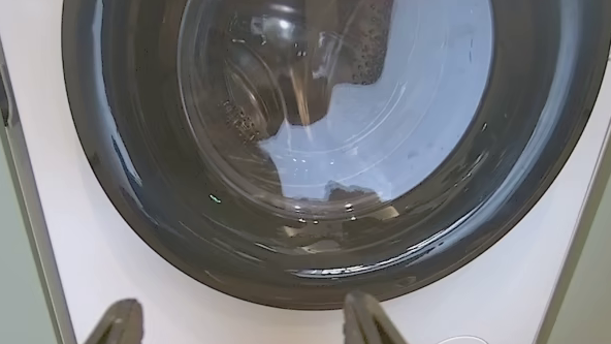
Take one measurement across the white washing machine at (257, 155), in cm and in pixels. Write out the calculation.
True size: about 60.5 cm
Edge pixels: (29, 155), (600, 155)
Apparent size = 600 - 29 = 571 px
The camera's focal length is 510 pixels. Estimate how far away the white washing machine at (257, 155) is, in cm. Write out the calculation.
Distance = focal length * true size / apparent size = 510 * 60.5 / 571 = 54.0 cm
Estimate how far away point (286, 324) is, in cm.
62.8
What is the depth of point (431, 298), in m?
0.626
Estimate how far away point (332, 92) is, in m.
0.509
